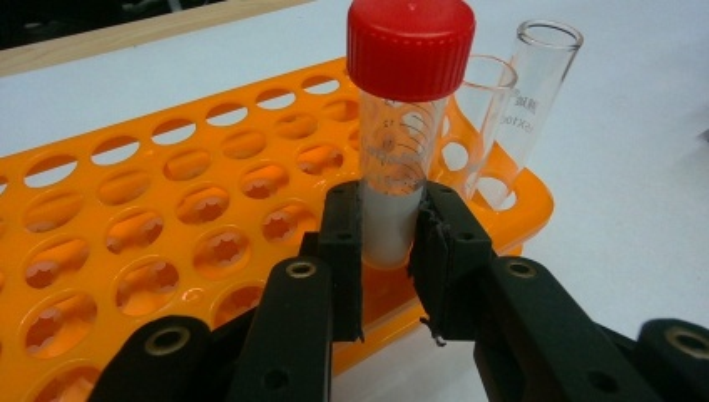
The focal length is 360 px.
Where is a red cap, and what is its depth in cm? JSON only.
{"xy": [410, 36], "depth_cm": 4.8}
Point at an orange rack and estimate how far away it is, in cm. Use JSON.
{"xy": [158, 206], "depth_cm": 12.6}
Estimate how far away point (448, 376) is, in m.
0.14
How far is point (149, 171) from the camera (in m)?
0.14
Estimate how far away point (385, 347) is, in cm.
13.9
